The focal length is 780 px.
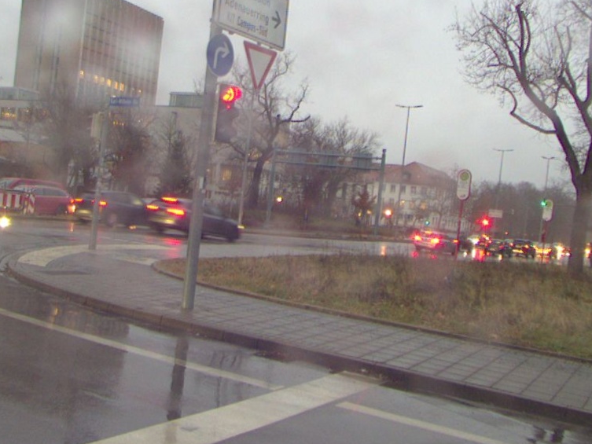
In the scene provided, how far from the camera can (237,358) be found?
867 centimetres

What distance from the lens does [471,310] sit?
43.5 feet

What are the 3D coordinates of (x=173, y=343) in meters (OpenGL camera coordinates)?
(-1.46, -1.37, -9.03)

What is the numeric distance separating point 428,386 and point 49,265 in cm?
870

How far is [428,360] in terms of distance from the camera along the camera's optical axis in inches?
369

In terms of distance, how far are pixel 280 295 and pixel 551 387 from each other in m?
5.27

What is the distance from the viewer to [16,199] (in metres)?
30.5

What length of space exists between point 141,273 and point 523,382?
7.96m

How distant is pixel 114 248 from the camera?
61.2 feet

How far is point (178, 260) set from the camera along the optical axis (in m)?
16.8

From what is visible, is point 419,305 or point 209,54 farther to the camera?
point 419,305

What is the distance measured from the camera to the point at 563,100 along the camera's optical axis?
2625 centimetres

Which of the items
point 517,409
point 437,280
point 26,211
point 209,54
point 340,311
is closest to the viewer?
point 517,409

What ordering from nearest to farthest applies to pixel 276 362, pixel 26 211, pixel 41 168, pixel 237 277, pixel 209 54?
pixel 276 362 → pixel 209 54 → pixel 237 277 → pixel 26 211 → pixel 41 168

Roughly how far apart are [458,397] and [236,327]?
10.2 feet

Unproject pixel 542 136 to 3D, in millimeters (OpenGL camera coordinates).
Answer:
(7557, 2573, -24968)

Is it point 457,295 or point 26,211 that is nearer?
point 457,295

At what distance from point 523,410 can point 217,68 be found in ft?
19.5

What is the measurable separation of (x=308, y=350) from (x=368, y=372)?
76cm

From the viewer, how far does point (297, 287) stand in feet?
47.1

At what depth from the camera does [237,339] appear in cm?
961

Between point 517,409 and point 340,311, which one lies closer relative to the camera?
point 517,409

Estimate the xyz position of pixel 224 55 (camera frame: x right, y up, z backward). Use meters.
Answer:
(-1.04, 2.30, -11.07)
